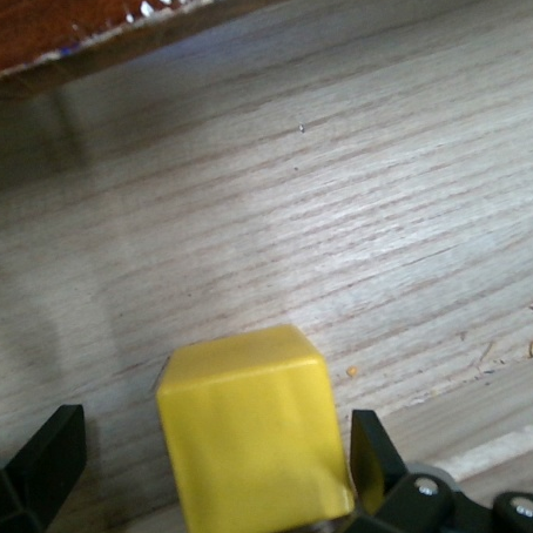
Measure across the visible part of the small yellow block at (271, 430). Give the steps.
True span ≈ 4.8 cm
Opposite edges: (169, 452), (335, 417)
Apparent span = √((335 − 169)² + (452 − 417)²) = 170 px
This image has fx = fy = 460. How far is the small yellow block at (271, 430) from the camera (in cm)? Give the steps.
Depth = focal length × true span / apparent span = 460 × 4.8 / 170 = 13.0 cm
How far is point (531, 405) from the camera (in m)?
0.156
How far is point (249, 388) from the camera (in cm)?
12.8
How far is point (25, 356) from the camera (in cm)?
16.9
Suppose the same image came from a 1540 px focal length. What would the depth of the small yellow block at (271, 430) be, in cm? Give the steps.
Depth = focal length × true span / apparent span = 1540 × 4.8 / 170 = 43.5 cm
